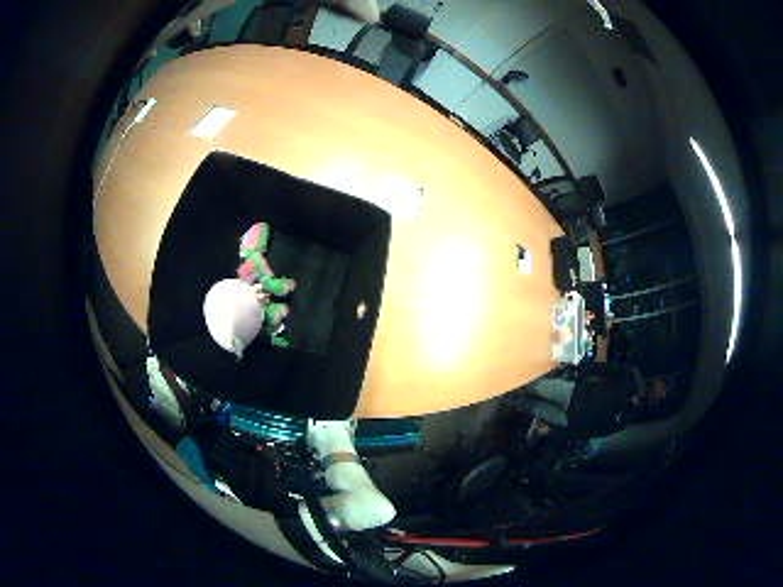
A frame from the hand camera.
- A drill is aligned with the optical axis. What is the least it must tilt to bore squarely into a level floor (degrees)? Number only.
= 22
